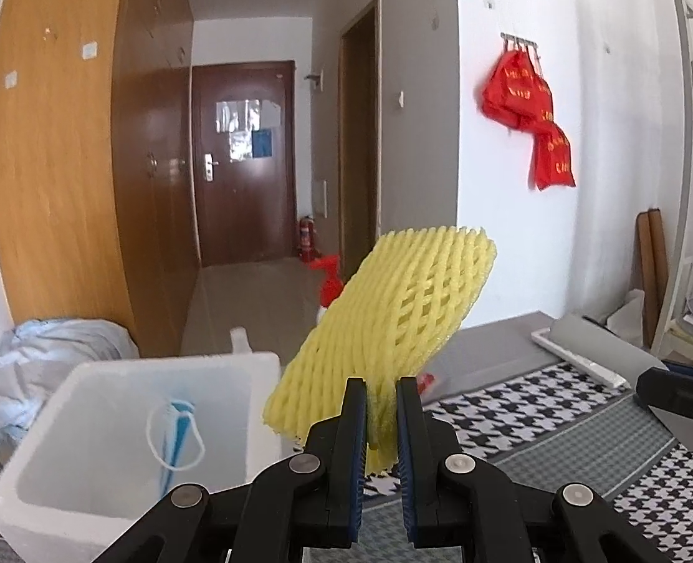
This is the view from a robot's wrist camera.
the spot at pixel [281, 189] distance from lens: 377.8 cm
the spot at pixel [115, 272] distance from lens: 122.4 cm
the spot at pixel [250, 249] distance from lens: 386.3 cm
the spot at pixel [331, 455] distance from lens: 8.4 cm
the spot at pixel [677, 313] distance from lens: 115.7 cm
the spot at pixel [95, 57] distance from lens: 96.1 cm
